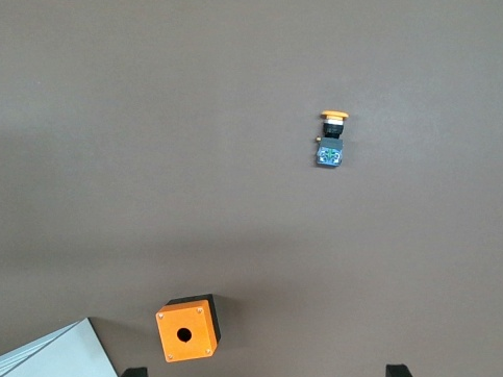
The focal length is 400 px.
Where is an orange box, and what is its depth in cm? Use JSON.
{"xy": [189, 328], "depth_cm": 58.6}
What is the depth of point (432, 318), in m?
0.640
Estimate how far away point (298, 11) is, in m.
0.580
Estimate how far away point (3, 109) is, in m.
0.613
